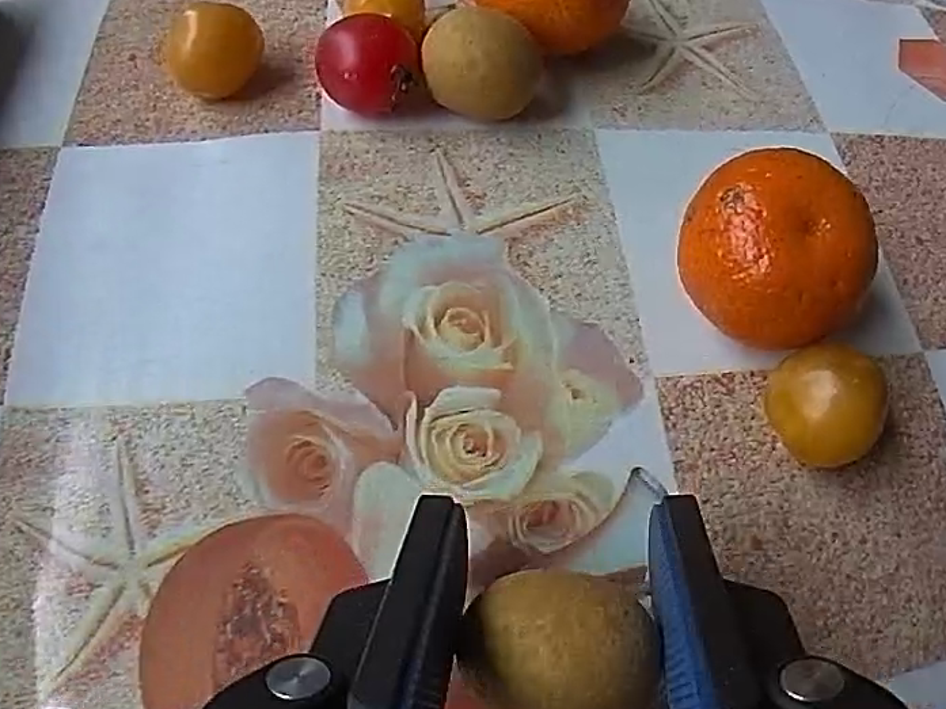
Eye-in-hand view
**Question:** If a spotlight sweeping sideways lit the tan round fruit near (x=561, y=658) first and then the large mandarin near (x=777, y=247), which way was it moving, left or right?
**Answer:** Right

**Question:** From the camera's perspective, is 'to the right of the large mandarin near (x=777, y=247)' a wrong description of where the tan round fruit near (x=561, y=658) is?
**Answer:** Yes

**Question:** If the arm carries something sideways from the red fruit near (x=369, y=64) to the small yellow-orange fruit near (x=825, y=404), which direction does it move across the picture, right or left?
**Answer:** Right

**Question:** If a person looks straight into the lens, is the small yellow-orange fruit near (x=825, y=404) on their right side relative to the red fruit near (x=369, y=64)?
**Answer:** No

